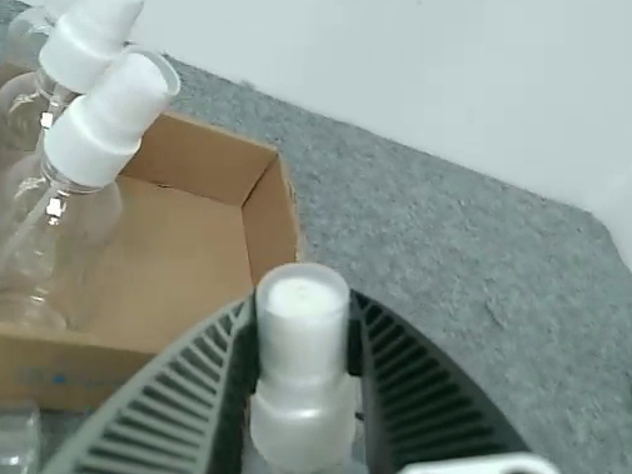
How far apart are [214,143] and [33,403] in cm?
17.6

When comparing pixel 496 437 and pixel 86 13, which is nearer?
pixel 496 437

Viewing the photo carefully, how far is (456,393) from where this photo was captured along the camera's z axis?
3.61 inches

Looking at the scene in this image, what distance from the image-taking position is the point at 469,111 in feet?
1.99

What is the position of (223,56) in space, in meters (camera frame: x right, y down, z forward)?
(-0.086, -0.169, 0.532)

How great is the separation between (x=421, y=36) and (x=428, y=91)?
0.06 m

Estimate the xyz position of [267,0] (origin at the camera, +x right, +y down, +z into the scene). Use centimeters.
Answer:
(-4.3, -20.7, 49.6)

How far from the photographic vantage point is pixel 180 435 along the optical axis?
8.5 cm

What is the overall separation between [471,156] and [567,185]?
5.94 inches

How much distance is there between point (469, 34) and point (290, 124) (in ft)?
0.65

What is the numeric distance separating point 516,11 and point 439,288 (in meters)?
0.28

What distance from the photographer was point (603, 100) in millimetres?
613

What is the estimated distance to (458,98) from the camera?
59.1cm

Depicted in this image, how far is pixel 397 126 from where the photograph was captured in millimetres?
612

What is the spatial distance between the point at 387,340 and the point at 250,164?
266 millimetres

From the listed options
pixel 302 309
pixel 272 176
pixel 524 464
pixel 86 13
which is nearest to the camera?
pixel 524 464

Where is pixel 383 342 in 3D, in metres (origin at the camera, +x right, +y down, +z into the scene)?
(0.013, 0.020, 0.110)

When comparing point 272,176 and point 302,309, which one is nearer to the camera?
point 302,309

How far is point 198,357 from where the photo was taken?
4.06 inches

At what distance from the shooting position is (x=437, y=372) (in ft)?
0.32

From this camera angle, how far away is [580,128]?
0.64 metres

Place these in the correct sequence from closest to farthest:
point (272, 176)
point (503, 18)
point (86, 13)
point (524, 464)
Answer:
point (524, 464), point (86, 13), point (272, 176), point (503, 18)

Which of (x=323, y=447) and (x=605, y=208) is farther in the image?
(x=605, y=208)
